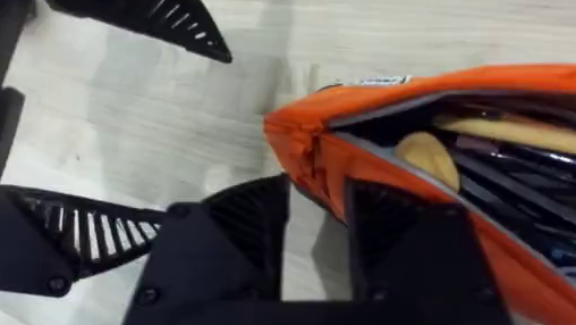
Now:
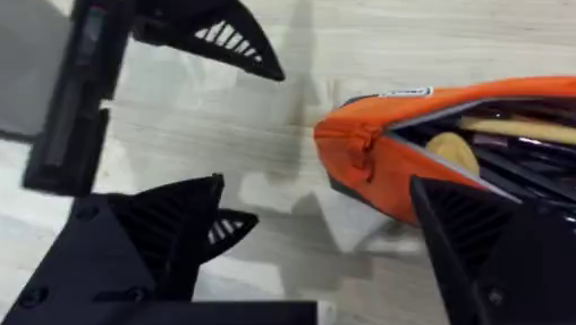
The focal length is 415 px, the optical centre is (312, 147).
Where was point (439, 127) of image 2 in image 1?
[410, 126]
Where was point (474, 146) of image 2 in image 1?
[455, 150]
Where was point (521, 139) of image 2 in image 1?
[514, 145]
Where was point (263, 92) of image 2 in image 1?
[235, 77]
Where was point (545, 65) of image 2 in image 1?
[562, 52]
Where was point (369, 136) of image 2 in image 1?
[310, 133]
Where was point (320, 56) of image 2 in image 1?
[298, 37]
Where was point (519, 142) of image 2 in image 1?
[513, 149]
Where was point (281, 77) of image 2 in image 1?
[230, 59]
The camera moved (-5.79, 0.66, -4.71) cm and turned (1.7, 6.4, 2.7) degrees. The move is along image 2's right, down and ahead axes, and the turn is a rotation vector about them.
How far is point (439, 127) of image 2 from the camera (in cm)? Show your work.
Match in image 1: (410, 126)
Lens distortion: small
Corrected for the turn = (410, 126) rotated by (-1.7, -6.4, -2.7) degrees = (361, 135)
Shift in x = 361 - 439 = -78 px
Pixels from centre = 361 - 312 = 49 px
Depth = (focal length * move right - pixels from centre * move ahead) / shift = (415 * (-5.79) - 49 * (-4.71)) / (-78) = (-2402.85 - (-230.79)) / (-78) = -2172.06 / (-78) = 27.8 cm
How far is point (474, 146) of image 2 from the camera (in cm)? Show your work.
Match in image 1: (455, 150)
Lens distortion: small
Corrected for the turn = (455, 150) rotated by (-1.7, -6.4, -2.7) degrees = (405, 157)
Shift in x = 405 - 474 = -69 px
Pixels from centre = 405 - 312 = 93 px
Depth = (focal length * move right - pixels from centre * move ahead) / shift = (415 * (-5.79) - 93 * (-4.71)) / (-69) = (-2402.85 - (-438.03)) / (-69) = -1964.82 / (-69) = 28.5 cm
